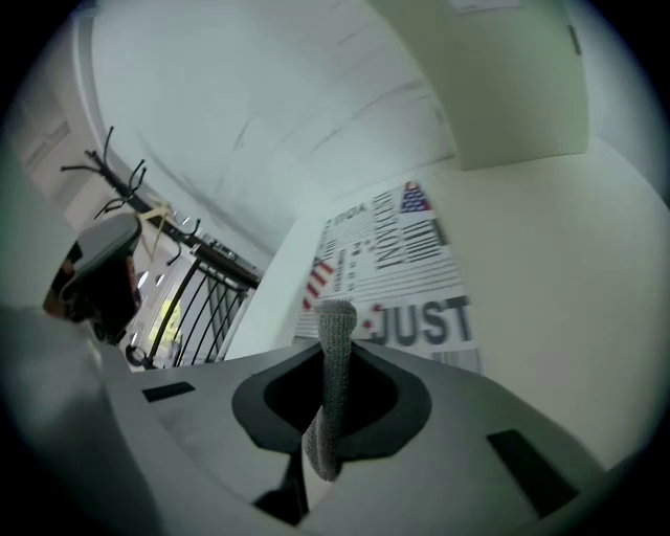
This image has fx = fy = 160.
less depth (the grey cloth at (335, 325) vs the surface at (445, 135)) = The grey cloth at (335, 325)
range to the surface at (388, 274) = 14.4 cm
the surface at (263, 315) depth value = 31.0 cm
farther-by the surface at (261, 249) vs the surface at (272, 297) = 58.3 cm
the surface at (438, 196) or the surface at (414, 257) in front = The surface at (414, 257)
